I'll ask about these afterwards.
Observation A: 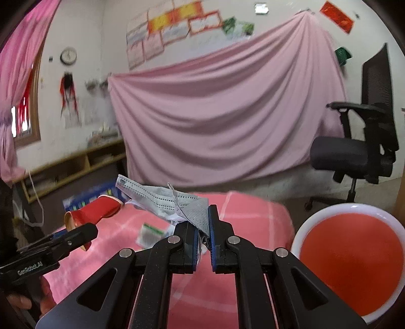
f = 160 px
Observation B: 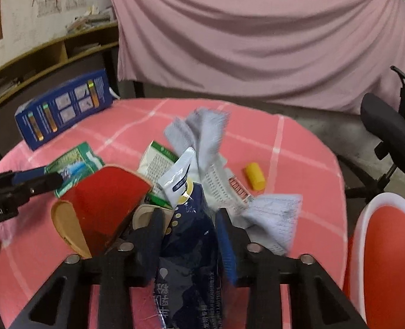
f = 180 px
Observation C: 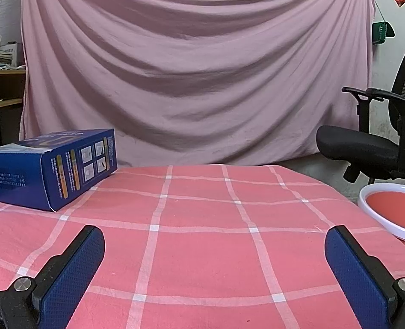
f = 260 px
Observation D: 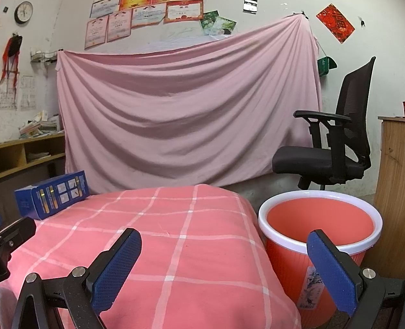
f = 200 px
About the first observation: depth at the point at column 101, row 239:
26.3 cm
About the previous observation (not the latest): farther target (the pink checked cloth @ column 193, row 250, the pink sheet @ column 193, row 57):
the pink sheet
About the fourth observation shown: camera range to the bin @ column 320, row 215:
44.4 cm
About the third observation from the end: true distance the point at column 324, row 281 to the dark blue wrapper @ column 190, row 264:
7.2 cm
